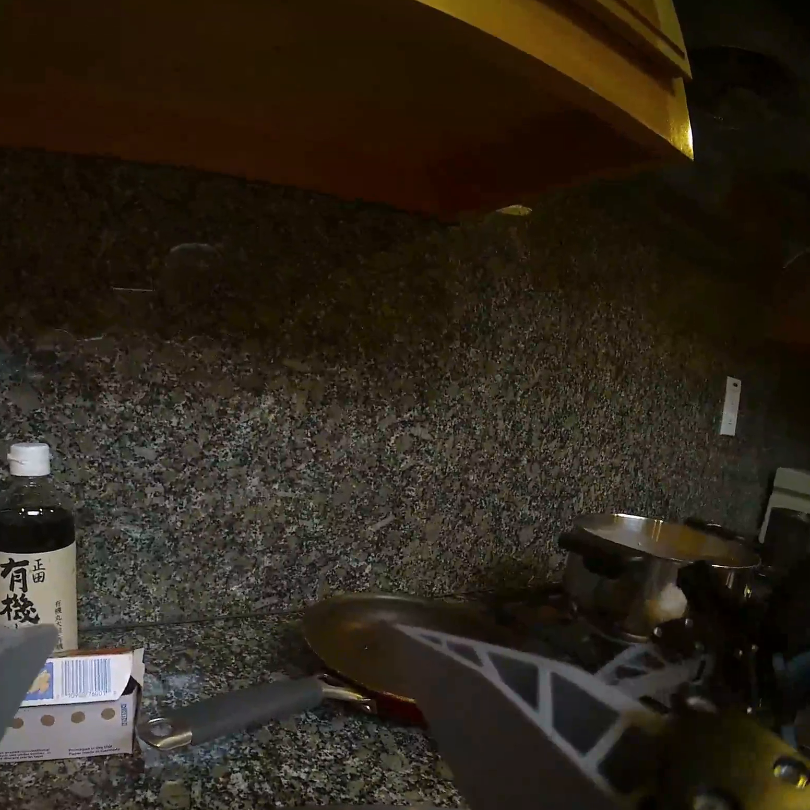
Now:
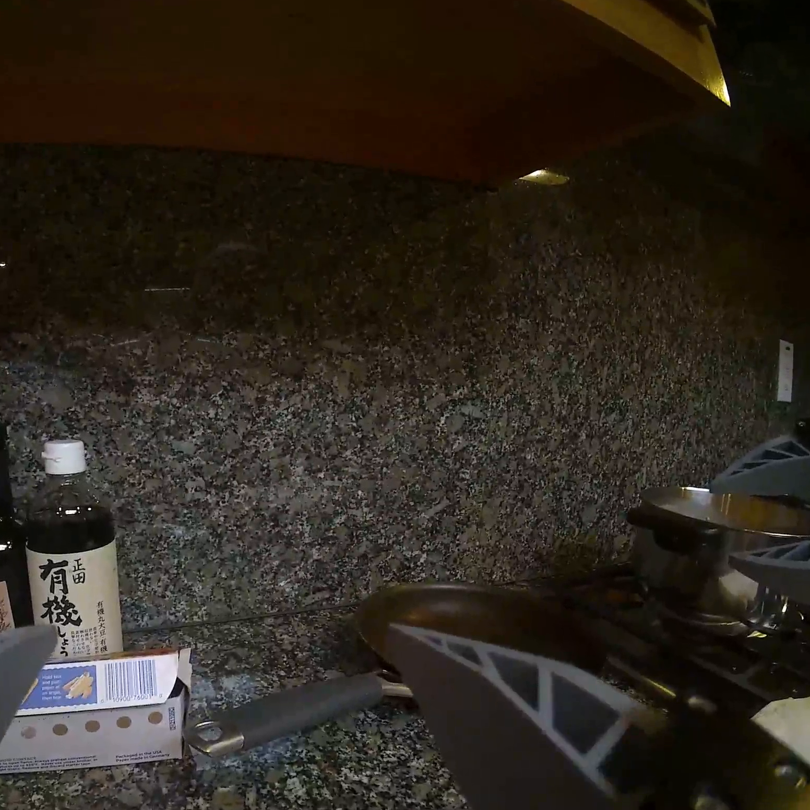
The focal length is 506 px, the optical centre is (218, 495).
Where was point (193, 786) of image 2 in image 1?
[142, 780]
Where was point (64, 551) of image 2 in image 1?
[26, 551]
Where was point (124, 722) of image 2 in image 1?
[78, 717]
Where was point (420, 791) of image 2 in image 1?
[353, 788]
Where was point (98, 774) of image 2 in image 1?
[51, 767]
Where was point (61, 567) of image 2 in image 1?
[22, 566]
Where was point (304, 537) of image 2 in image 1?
[256, 545]
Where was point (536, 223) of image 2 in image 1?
[492, 258]
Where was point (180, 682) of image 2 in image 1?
[133, 680]
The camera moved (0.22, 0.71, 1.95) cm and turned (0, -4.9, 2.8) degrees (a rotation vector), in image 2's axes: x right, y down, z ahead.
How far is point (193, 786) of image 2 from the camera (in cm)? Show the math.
In image 1: (142, 780)
Lens distortion: too large to triangulate
Depth by eye ≈ 30.9 cm
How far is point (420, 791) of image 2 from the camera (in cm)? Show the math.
In image 1: (353, 788)
Lens distortion: too large to triangulate
Depth by eye ≈ 29.8 cm
